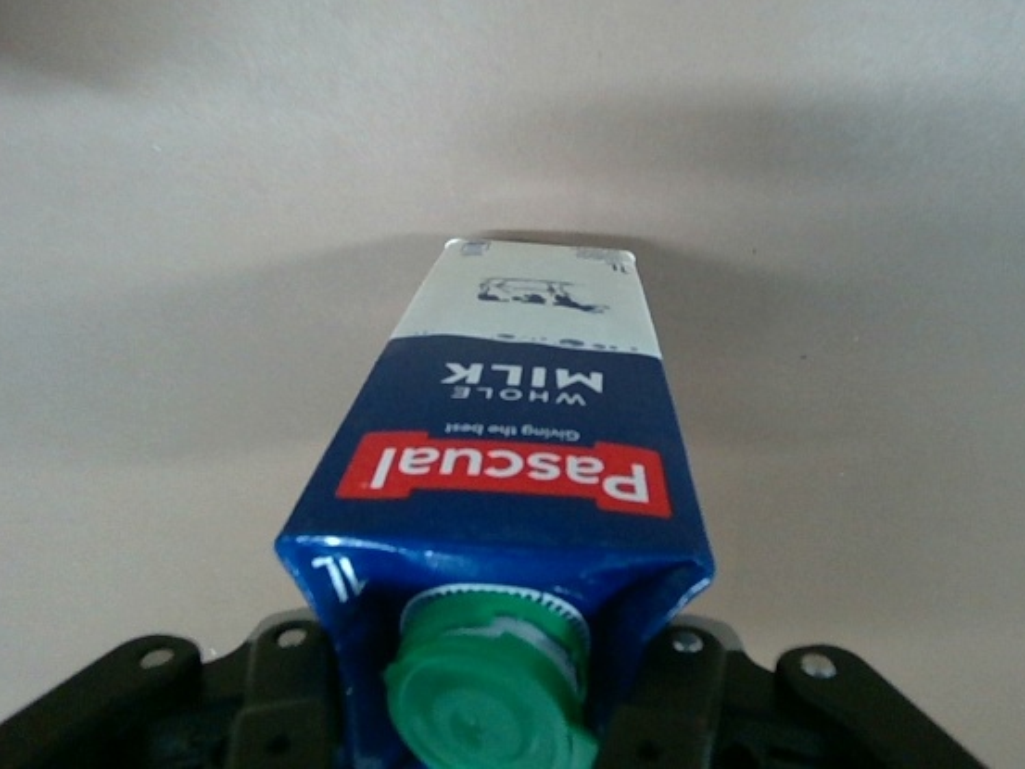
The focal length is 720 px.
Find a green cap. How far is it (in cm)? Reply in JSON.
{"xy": [486, 677], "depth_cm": 10.5}
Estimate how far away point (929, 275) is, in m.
0.336
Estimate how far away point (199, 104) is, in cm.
30.3
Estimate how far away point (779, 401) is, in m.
0.353
